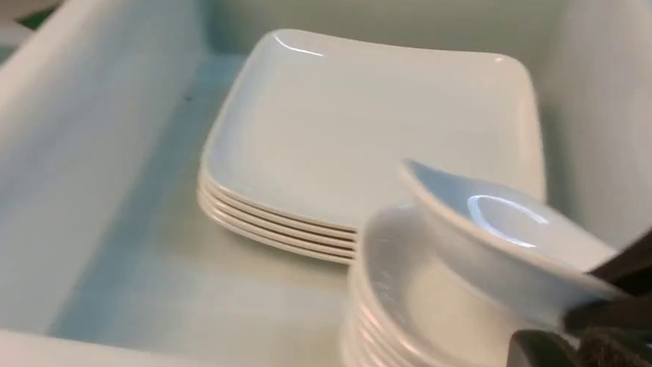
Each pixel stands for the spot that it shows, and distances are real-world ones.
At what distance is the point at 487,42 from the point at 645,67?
8.43 inches

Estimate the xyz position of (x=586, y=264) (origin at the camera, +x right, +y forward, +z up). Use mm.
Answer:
(124, 323, -39)

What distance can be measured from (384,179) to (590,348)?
36.7 cm

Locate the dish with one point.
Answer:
(497, 239)

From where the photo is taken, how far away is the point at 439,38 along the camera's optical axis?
0.649 meters

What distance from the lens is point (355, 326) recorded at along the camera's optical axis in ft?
1.073

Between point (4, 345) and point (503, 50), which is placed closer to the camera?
point (4, 345)

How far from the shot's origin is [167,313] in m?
0.421

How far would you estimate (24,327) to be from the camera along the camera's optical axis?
0.375 meters

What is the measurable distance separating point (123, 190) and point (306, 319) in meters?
0.173

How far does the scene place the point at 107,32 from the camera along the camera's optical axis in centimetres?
44.8

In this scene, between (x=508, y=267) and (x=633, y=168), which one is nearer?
(x=508, y=267)

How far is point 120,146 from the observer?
0.482 meters

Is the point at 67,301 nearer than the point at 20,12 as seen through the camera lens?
Yes

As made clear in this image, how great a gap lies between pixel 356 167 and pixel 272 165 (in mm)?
60

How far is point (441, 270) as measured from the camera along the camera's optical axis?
13.55 inches

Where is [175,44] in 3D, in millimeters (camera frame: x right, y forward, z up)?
(-129, 577, 120)

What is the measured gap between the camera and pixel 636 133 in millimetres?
439
